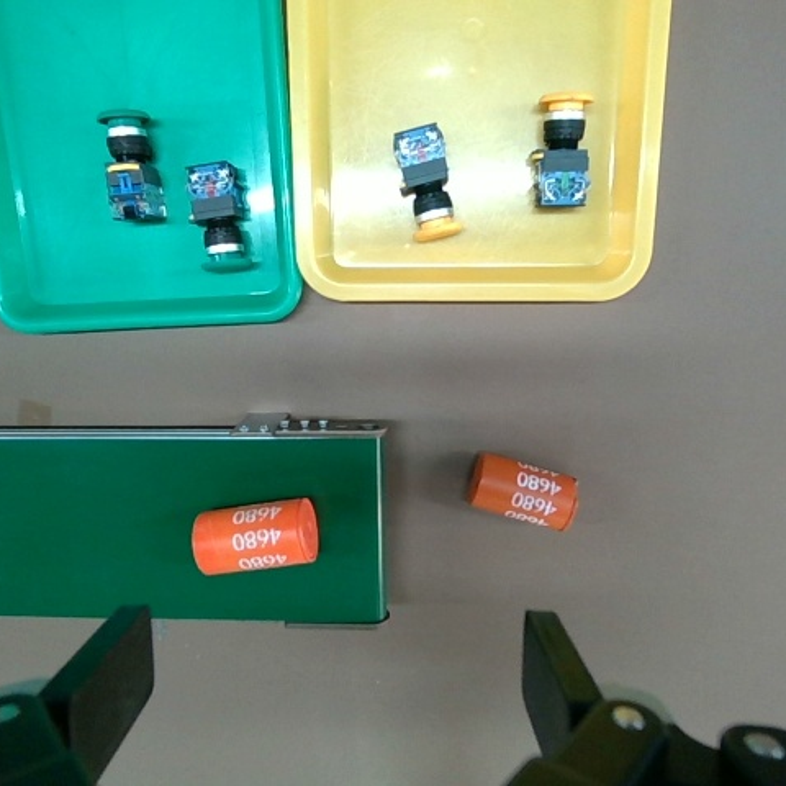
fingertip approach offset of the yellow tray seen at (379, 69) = 13.6 inches
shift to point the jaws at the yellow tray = 0.4 inches to the right, 10.5 inches up
